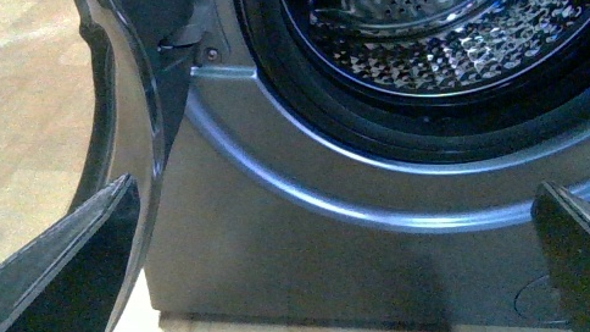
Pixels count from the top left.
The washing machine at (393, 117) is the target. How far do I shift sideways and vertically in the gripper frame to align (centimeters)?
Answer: right: 10.2 centimeters, down: 20.0 centimeters
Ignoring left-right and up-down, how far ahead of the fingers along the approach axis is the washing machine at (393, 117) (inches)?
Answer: 13.9 inches
